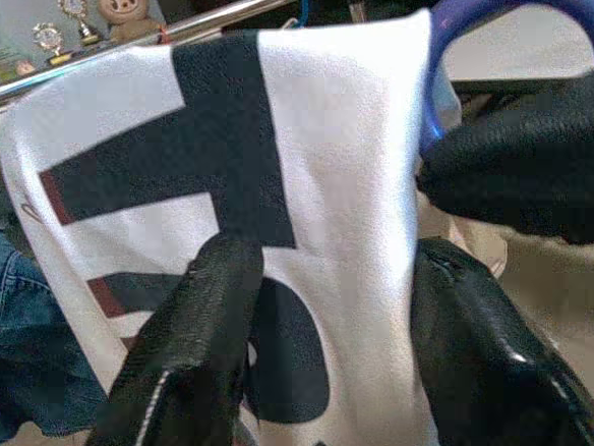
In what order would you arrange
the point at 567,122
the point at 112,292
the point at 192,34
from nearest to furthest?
the point at 567,122
the point at 112,292
the point at 192,34

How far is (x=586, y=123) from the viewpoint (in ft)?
0.234

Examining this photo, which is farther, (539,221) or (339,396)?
(339,396)

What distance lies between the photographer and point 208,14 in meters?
0.503

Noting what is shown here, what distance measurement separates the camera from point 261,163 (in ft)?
0.350

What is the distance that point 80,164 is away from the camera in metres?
0.150

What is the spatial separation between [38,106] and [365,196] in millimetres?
134

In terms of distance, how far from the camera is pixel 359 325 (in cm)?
9.9

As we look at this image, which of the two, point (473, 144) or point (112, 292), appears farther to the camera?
point (112, 292)

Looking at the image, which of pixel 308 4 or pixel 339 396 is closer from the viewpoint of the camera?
pixel 339 396

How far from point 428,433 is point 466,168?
5.9 cm

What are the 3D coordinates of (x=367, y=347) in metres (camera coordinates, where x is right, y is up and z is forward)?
(0.017, -0.030, 0.099)

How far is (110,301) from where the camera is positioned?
183mm

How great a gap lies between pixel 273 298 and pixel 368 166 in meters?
0.055

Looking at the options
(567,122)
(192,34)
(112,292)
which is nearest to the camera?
(567,122)

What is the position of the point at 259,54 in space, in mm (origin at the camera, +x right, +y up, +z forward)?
(-9, 39, 95)

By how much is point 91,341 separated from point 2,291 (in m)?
0.223

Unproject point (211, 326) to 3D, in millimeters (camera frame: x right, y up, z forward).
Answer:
(-14, -16, 65)

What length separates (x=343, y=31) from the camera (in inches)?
3.37

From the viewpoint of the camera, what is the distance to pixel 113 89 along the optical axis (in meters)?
0.125

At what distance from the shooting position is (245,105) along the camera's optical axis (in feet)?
0.338

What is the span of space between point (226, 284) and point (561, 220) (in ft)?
0.212

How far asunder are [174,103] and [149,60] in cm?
1.3
